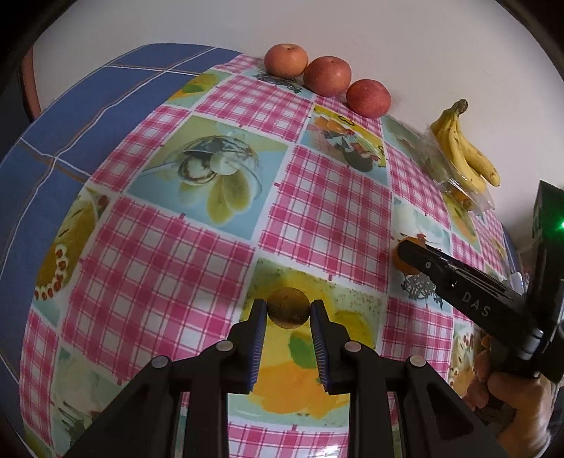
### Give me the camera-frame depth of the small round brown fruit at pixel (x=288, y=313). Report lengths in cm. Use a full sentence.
The small round brown fruit at pixel (x=288, y=313) lies at roughly 11.6 centimeters from the camera.

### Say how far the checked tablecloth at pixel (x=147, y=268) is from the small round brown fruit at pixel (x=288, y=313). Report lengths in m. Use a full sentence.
The real-world distance between the checked tablecloth at pixel (x=147, y=268) and the small round brown fruit at pixel (x=288, y=313) is approximately 0.097 meters.

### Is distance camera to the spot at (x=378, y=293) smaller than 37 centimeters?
Yes

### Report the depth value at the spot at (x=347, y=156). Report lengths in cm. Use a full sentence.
In camera coordinates, the spot at (x=347, y=156) has a depth of 22.4 centimeters.

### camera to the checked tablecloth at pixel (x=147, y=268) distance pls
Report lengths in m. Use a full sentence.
In camera coordinates, the checked tablecloth at pixel (x=147, y=268) has a depth of 0.124 meters.

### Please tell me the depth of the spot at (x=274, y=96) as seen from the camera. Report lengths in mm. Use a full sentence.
The spot at (x=274, y=96) lies at roughly 234 millimeters from the camera.

